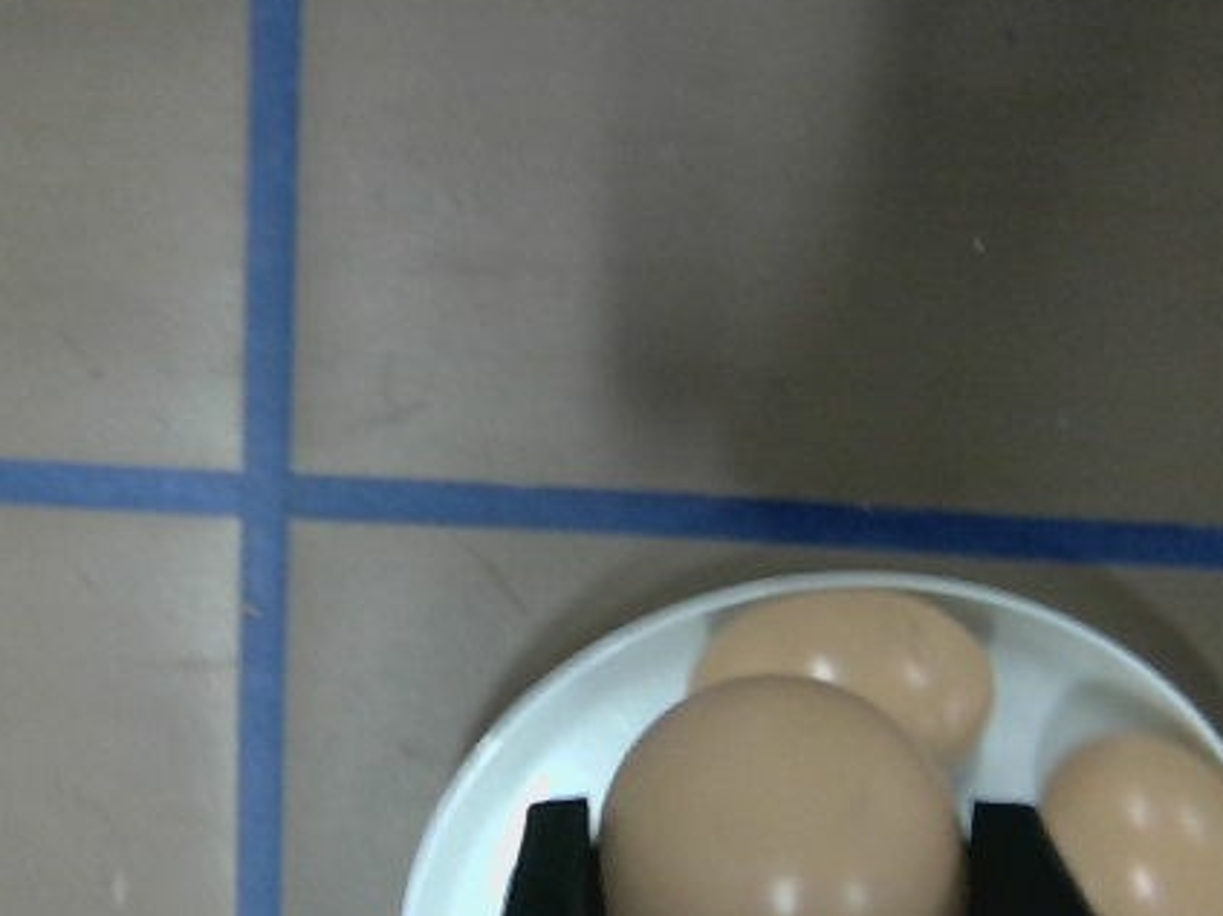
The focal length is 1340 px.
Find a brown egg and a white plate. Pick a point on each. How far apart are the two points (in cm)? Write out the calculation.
Brown egg: at (779, 845), depth ~ 13.4 cm
White plate: at (1068, 689), depth ~ 27.2 cm
Gap in the image plane ~ 7.2 cm
Depth gap = 27.2 - 13.4 = 13.8 cm
Distance = sqrt(gap in the image plane**2 + depth gap**2) = sqrt(7.2**2 + 13.8**2) = 15.6 cm
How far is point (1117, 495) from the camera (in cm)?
27.5
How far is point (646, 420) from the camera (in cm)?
27.2
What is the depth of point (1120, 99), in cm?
25.7
